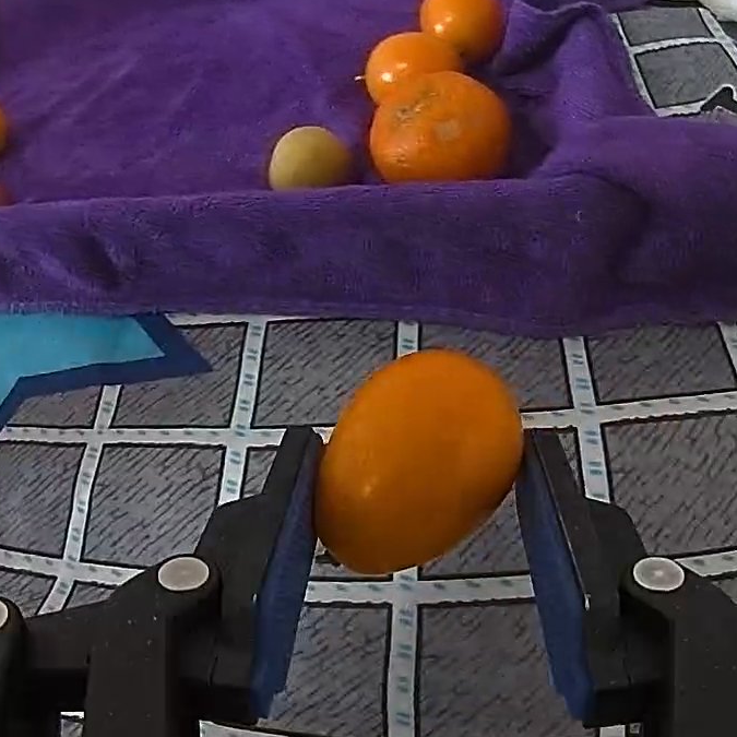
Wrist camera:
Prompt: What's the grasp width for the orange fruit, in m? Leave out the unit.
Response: 0.041

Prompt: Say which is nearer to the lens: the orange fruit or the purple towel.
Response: orange fruit

